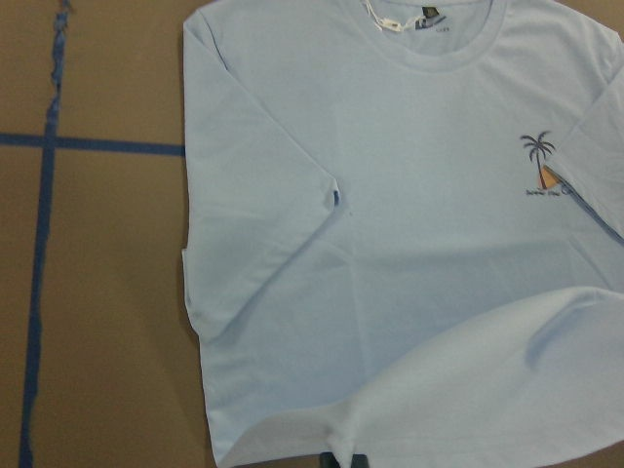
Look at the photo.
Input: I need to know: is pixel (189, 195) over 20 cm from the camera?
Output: yes
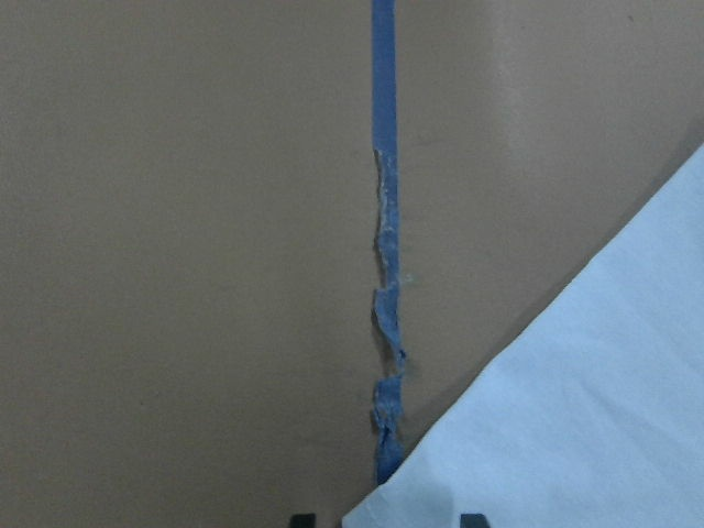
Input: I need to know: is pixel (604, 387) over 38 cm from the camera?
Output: no
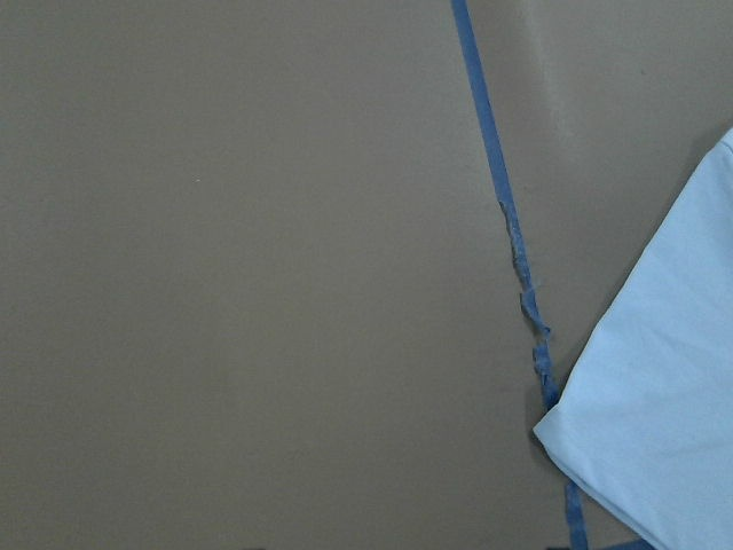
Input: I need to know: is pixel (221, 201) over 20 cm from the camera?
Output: yes
